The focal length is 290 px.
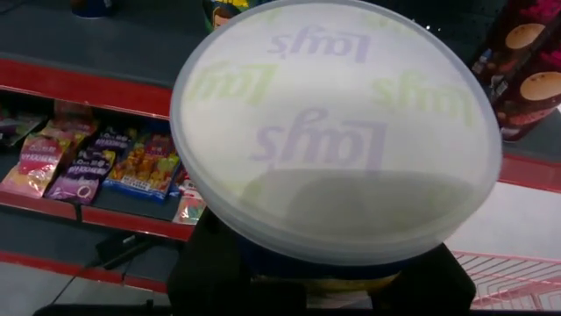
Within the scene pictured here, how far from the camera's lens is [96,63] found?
0.41 metres

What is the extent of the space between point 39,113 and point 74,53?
0.59 meters

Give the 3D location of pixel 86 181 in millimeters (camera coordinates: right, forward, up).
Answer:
(-479, 722, -53)

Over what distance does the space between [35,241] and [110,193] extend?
21.61 inches

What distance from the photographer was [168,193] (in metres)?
0.73

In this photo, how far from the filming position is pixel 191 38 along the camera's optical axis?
475mm

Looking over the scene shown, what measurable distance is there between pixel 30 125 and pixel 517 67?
109.3 centimetres

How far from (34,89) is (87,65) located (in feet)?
0.25

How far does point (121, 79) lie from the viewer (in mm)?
381

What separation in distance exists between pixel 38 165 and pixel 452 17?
38.87 inches

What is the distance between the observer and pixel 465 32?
561 millimetres

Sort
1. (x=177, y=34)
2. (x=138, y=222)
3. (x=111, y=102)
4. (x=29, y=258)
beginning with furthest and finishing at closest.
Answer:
(x=29, y=258) → (x=138, y=222) → (x=177, y=34) → (x=111, y=102)

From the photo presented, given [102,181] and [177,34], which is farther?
[102,181]

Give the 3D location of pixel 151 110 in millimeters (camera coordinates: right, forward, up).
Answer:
(-172, 390, 67)

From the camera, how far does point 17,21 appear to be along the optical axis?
46.0 centimetres

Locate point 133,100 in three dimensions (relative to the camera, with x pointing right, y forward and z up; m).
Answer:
(-0.194, 0.388, 0.079)

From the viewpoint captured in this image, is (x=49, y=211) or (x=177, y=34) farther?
(x=49, y=211)

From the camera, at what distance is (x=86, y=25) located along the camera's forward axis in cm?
47.1

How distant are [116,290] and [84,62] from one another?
87.3cm

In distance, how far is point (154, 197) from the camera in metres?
0.71

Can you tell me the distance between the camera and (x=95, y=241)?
3.330ft

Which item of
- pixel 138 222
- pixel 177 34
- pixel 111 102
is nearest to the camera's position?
pixel 111 102

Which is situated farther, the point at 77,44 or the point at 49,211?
the point at 49,211
